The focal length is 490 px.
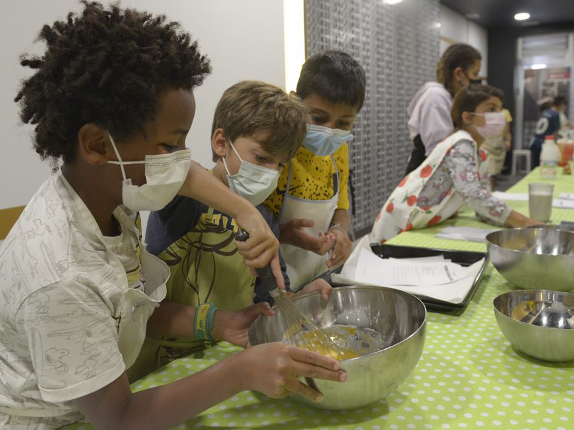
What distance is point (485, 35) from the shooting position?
31.3ft

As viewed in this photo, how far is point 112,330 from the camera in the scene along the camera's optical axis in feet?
2.25

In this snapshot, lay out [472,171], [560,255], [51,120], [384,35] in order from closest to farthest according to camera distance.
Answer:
[51,120] < [560,255] < [472,171] < [384,35]

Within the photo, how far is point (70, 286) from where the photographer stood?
63 cm

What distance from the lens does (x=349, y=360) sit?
0.67 m

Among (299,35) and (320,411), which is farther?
(299,35)

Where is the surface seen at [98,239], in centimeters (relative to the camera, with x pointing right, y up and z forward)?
(-28, -4, 73)

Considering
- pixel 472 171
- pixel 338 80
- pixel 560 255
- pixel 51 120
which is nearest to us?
pixel 51 120

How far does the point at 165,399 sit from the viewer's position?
0.69 meters

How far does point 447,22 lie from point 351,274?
732 centimetres

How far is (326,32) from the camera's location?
3939 mm

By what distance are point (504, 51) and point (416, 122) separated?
7.50 metres

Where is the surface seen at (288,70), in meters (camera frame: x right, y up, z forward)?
(0.01, 1.05, 3.55)

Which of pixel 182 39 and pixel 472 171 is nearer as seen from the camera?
pixel 182 39

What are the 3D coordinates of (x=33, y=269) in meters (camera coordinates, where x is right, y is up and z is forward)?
(-0.33, -0.07, 0.64)

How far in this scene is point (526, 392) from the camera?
0.77m

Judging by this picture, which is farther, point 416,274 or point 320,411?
point 416,274

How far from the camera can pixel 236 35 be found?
9.16 ft

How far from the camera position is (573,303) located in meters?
0.98

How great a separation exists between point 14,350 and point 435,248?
1178mm

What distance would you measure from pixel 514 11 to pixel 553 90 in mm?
2577

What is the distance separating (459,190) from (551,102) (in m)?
8.70

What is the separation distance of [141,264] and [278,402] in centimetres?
36
